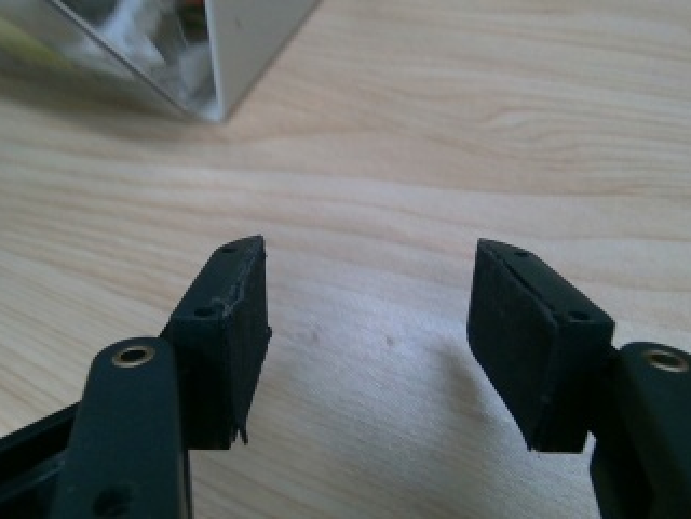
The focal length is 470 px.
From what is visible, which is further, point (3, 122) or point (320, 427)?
point (3, 122)

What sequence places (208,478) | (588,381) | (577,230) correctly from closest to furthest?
(588,381) < (208,478) < (577,230)

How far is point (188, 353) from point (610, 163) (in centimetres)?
14.1

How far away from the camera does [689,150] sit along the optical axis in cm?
15.2

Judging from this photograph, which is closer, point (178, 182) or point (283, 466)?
point (283, 466)

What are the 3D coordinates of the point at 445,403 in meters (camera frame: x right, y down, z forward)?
(0.023, 0.034, 0.110)

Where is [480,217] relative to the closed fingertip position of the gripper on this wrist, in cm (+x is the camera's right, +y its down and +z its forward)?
(3.4, -1.9, 2.7)

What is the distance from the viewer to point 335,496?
0.100 m

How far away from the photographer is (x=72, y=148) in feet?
0.526

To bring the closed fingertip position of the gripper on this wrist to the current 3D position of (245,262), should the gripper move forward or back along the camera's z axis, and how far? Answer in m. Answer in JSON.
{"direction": "back", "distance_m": 0.025}

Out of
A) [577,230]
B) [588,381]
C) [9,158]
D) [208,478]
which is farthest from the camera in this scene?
[9,158]

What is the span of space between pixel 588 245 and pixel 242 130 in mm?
116

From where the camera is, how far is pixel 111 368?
6.3cm

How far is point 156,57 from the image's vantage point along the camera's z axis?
0.148 m

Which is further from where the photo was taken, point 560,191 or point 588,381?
point 560,191

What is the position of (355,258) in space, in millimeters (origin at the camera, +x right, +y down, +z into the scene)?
(3, 0, 133)

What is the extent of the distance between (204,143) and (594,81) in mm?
142

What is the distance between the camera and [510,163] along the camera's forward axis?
15.1 centimetres

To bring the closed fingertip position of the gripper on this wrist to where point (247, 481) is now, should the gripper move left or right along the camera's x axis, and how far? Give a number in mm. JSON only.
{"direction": "left", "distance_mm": 27}

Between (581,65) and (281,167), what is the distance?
120mm

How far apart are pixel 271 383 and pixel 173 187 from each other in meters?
0.074

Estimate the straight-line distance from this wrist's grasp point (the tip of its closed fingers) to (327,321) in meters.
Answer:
0.017

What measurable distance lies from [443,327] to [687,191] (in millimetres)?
90

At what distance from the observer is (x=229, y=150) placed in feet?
0.517

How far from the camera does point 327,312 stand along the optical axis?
0.406 ft

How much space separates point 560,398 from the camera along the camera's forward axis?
0.073 meters

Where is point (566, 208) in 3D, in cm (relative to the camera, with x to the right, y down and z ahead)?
(6.5, -1.5, 14.1)
